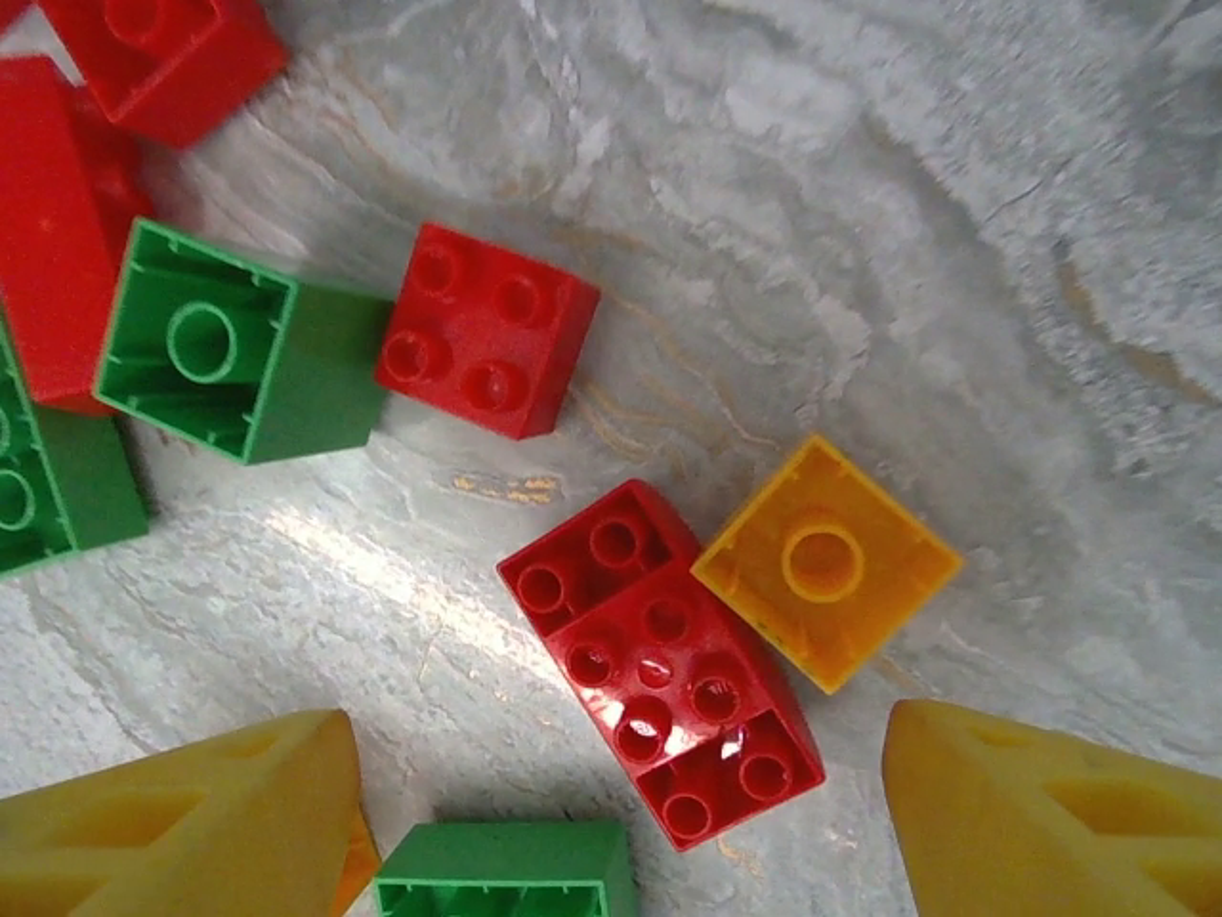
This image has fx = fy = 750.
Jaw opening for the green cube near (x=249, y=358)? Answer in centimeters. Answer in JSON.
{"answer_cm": 3.1}
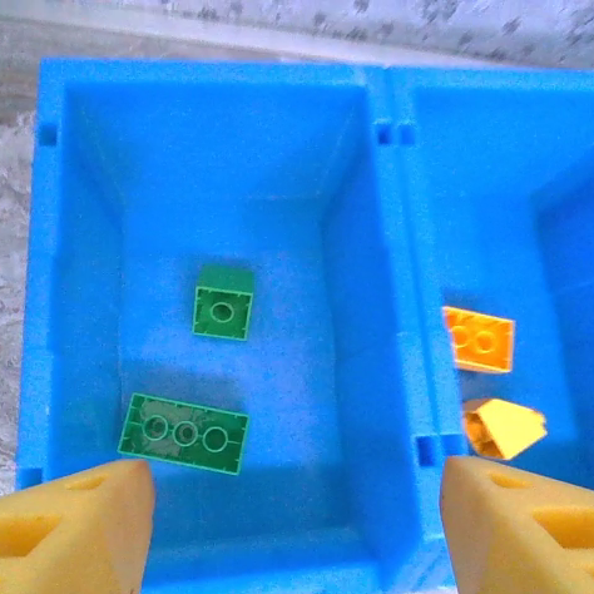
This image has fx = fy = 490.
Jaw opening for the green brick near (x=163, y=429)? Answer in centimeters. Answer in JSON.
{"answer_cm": 3.1}
